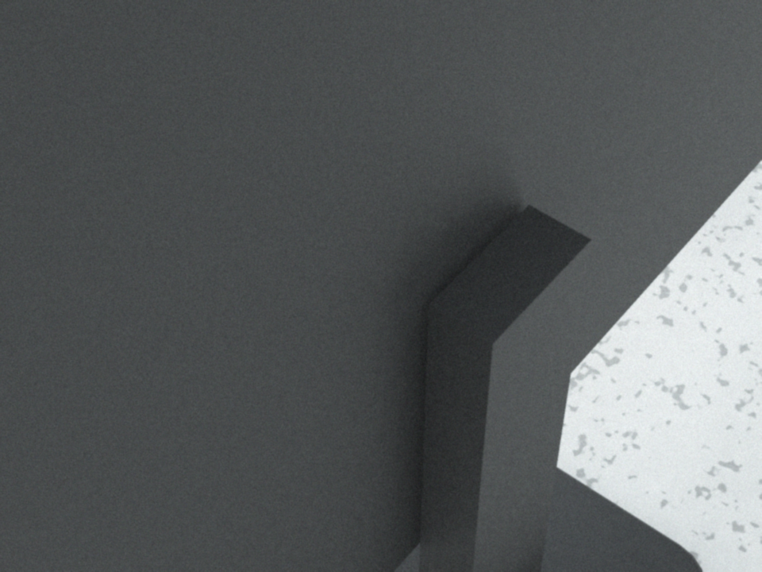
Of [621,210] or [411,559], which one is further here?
[411,559]

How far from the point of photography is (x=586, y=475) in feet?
2.593

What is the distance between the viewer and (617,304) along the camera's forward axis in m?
0.673

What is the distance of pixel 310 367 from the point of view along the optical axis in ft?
1.493

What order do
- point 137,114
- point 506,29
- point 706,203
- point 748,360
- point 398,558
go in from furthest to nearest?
point 748,360
point 706,203
point 398,558
point 506,29
point 137,114

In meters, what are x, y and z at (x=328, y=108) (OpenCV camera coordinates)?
(-0.013, -0.044, 0.389)

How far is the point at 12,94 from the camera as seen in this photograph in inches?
11.48

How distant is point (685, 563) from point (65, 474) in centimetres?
44.1

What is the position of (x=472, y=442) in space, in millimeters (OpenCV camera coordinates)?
(31, 53, 536)

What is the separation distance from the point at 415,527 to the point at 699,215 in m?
0.208

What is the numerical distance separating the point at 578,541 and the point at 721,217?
0.240 m

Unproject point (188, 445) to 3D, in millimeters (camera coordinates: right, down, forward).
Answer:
(-51, 42, 417)

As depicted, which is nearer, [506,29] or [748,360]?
[506,29]

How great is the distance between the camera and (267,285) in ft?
1.343

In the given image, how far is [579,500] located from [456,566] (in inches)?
7.06

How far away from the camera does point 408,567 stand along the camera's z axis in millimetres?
746

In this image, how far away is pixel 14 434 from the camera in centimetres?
34.8

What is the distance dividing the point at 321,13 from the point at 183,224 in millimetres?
58

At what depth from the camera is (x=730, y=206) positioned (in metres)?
0.908

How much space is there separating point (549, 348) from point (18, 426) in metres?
0.235

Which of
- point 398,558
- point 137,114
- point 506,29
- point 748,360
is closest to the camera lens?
point 137,114

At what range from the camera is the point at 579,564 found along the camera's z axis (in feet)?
2.450
